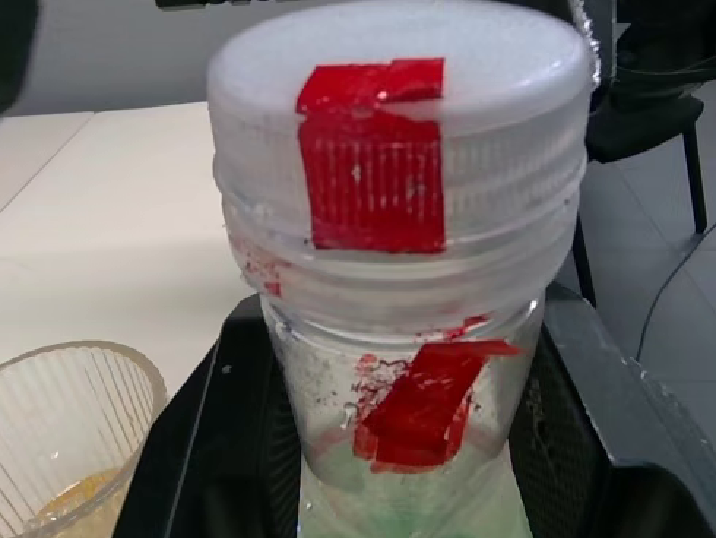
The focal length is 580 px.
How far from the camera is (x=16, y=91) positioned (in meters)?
0.085

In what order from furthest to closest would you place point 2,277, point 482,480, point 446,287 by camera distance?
1. point 2,277
2. point 482,480
3. point 446,287

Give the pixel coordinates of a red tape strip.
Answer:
(377, 151)

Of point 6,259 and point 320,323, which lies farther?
point 6,259

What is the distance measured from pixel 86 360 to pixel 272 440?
0.153m

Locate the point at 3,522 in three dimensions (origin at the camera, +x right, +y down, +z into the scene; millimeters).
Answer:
(-112, 80, 182)

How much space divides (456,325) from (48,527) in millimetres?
128

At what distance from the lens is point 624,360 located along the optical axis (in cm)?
6.5

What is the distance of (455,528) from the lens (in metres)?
0.083

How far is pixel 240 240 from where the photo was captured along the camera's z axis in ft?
0.192

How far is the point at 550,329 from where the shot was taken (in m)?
0.068

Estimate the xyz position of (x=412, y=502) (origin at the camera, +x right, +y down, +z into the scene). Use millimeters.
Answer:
(7, 29, 74)

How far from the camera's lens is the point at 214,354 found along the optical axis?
0.226 ft

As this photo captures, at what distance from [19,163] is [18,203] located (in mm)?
84

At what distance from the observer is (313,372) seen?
0.209 feet

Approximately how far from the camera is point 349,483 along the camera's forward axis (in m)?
0.073

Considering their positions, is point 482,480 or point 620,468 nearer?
point 620,468
